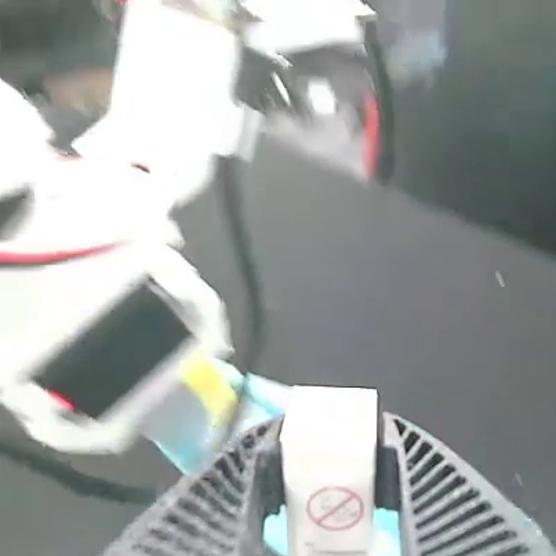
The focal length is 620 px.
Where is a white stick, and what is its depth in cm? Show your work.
Pixel: (331, 524)
Edge pixels: (289, 524), (371, 524)
Size in the image = 371 - 289 = 82 px
True size: about 1.7 cm
Depth = focal length * true size / size in the image = 620 * 1.7 / 82 = 12.9 cm
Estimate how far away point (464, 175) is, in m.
0.721
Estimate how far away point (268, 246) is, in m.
0.530
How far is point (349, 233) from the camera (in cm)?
54.1
